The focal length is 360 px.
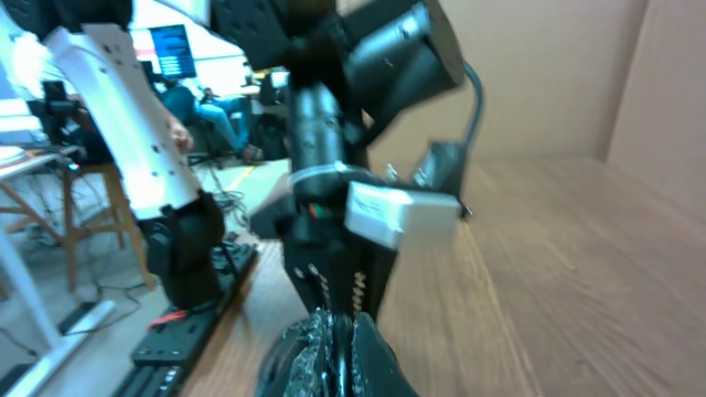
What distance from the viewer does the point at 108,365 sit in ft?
4.777

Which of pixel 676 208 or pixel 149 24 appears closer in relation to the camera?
pixel 676 208

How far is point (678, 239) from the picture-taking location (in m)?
0.553

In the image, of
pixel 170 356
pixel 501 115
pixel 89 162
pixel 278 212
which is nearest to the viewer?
pixel 278 212

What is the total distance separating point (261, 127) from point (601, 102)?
3289 mm

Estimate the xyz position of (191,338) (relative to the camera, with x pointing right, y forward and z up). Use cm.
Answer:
(-18.6, 41.6, -16.5)

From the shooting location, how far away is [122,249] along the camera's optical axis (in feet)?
7.469

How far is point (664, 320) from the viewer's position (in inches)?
16.19

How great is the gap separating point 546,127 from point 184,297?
89.4cm

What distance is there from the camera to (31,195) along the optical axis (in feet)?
8.575

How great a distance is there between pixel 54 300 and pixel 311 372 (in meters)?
2.410

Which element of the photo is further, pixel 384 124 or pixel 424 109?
pixel 424 109

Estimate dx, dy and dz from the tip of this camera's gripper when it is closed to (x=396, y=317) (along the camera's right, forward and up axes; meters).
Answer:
(0.059, 0.359, -0.118)

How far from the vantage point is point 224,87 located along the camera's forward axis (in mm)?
3825

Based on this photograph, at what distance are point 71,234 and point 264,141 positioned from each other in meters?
2.046

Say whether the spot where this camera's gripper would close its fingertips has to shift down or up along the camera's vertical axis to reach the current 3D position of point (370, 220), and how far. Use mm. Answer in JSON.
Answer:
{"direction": "up", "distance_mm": 24}

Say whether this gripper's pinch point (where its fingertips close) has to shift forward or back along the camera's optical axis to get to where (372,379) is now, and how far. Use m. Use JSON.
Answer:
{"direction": "back", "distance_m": 0.035}

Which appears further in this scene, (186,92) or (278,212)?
(186,92)

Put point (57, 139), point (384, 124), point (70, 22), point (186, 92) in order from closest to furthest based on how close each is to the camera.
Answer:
point (384, 124) < point (70, 22) < point (57, 139) < point (186, 92)

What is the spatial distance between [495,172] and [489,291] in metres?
0.454

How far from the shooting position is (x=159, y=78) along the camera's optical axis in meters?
2.146

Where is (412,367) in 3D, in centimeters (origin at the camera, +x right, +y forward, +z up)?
(6.6, 38.2, -18.3)

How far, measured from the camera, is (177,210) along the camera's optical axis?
0.393 meters

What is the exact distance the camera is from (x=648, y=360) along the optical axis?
367 millimetres

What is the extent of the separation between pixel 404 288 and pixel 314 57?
36.0 cm

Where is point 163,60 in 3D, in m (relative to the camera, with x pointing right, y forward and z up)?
(-1.271, 2.423, 0.932)

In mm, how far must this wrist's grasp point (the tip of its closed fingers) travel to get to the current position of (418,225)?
74
